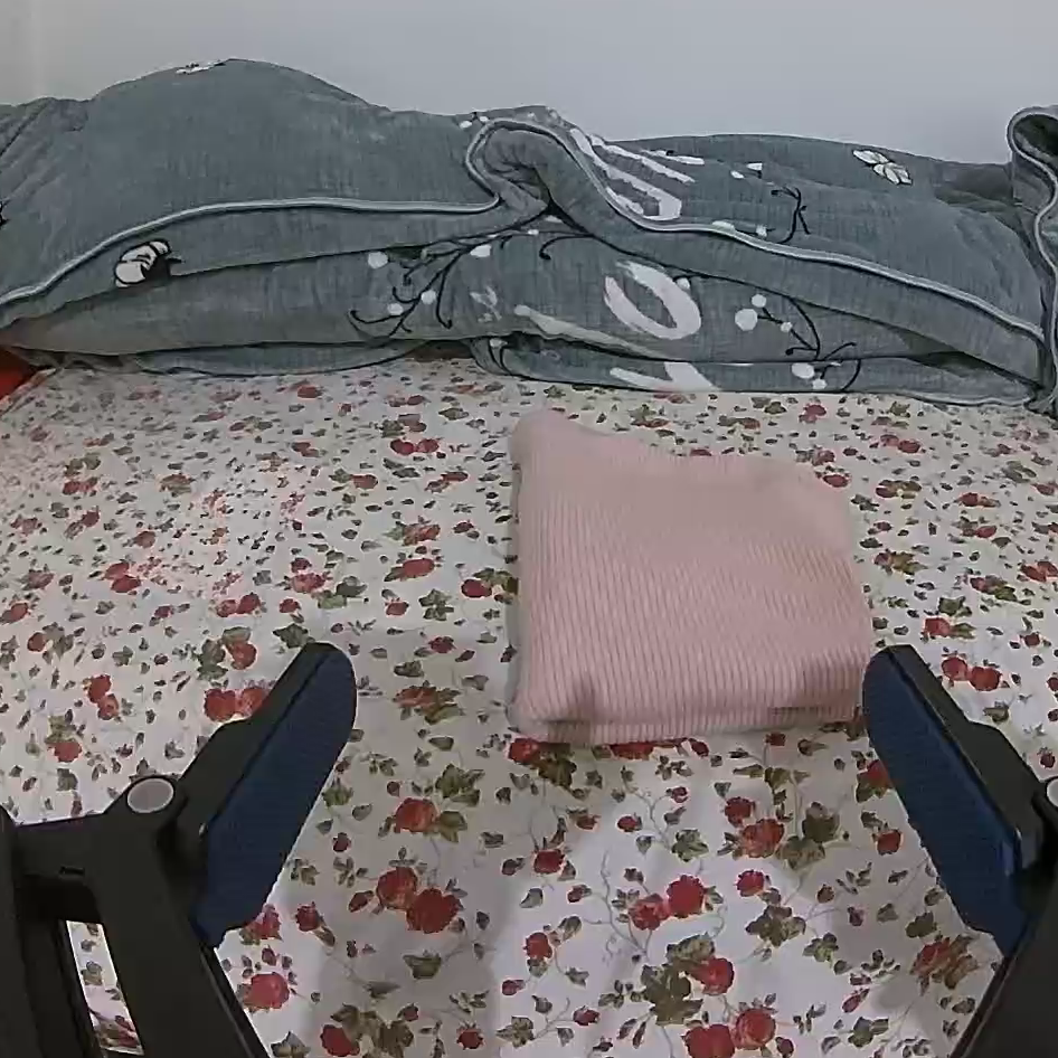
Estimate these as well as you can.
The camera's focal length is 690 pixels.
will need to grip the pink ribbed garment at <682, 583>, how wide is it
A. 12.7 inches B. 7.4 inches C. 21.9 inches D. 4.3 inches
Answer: B
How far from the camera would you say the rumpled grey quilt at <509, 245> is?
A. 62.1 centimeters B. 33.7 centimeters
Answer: A
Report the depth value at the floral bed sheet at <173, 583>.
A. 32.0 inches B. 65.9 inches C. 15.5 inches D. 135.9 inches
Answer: C
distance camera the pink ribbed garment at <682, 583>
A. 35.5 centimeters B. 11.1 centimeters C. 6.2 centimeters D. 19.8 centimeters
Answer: A
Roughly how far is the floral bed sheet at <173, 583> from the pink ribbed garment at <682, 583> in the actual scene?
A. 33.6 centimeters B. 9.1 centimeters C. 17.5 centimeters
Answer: A
